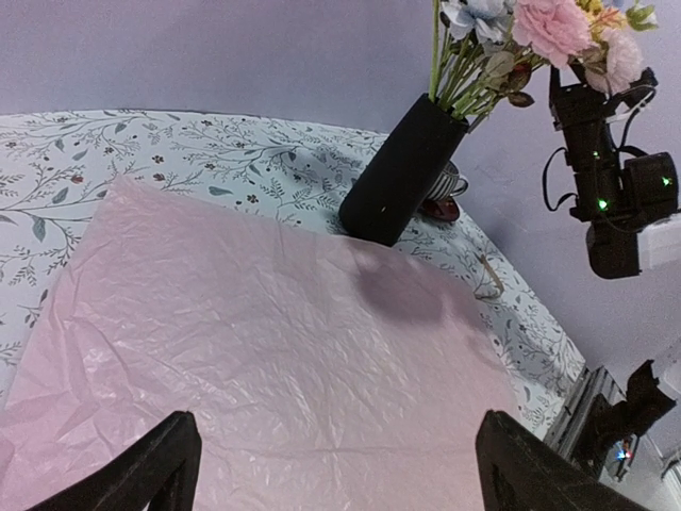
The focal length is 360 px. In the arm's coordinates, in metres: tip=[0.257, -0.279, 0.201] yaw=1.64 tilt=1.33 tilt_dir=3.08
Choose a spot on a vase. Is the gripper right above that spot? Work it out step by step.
Vase: at (377, 210)
Spot straight below the gripper: (217, 502)
Offset right in the picture ≈ 0.124 m
Offset up in the picture ≈ 0.350 m
Picture right, in the arm's axes = (cos(yaw), sin(yaw)) = (cos(1.64), sin(1.64)) = (-0.069, 0.998)
Picture up, in the arm's axes = (-sin(yaw), cos(yaw)) = (-0.998, -0.069)
Move = offset right × picture right + offset up × picture up = 0.124 × (-0.069, 0.998) + 0.350 × (-0.998, -0.069) = (-0.358, 0.100) m
New position = tip + move = (0.257, -0.279) + (-0.358, 0.100) = (-0.101, -0.179) m
Length of the move = √((-0.358)² + 0.100²) = 0.372 m
Lined up (within 0.02 m)? 0.372 ≥ 0.02, so no
